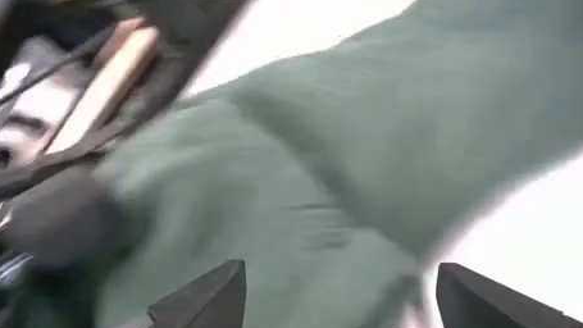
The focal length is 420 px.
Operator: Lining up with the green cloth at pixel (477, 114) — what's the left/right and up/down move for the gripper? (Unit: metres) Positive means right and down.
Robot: 0.071, -0.029
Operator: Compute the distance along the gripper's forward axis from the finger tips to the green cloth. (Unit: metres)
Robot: 0.103
